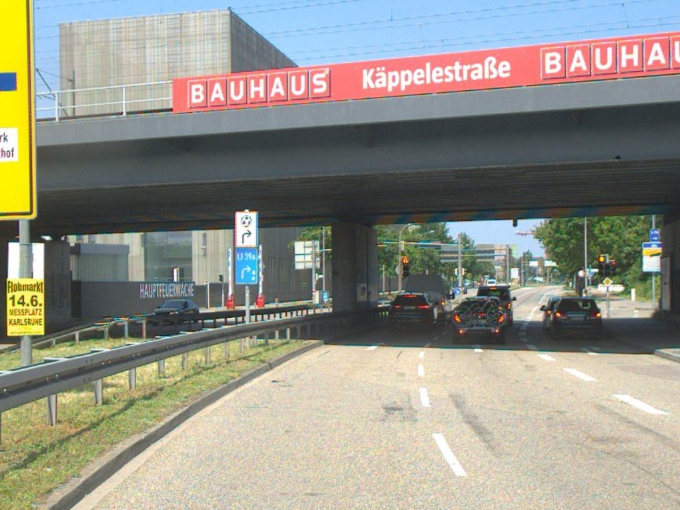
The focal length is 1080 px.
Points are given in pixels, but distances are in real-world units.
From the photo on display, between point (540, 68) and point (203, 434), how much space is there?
64.3ft

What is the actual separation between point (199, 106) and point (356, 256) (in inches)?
838

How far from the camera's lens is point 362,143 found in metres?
33.1

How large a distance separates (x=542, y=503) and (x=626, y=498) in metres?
0.87

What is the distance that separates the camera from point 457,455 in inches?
447

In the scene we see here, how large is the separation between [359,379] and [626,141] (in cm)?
1355

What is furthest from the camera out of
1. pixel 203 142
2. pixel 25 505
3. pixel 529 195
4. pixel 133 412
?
pixel 529 195

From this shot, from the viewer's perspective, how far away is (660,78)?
1139 inches

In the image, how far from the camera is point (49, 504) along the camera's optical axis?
740cm

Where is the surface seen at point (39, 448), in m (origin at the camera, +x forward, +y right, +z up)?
(9.82, -2.80, -1.72)

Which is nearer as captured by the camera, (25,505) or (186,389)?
(25,505)

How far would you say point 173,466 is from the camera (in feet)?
33.1

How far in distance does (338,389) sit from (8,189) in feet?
22.5

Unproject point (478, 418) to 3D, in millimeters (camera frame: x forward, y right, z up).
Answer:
(14805, 1889, -2127)

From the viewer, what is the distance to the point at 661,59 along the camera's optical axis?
93.6ft

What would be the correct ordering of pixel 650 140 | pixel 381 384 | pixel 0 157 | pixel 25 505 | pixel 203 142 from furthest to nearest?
pixel 203 142 > pixel 650 140 > pixel 381 384 > pixel 0 157 > pixel 25 505

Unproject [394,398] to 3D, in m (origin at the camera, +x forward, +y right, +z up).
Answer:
(17.22, 0.87, -2.18)

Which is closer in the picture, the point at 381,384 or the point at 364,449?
the point at 364,449

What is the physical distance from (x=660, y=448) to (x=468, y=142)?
20502 mm

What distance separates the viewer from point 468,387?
1938cm

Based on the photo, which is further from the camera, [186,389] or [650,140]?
[650,140]

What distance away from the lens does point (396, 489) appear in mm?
9293

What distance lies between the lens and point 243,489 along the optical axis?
891 cm
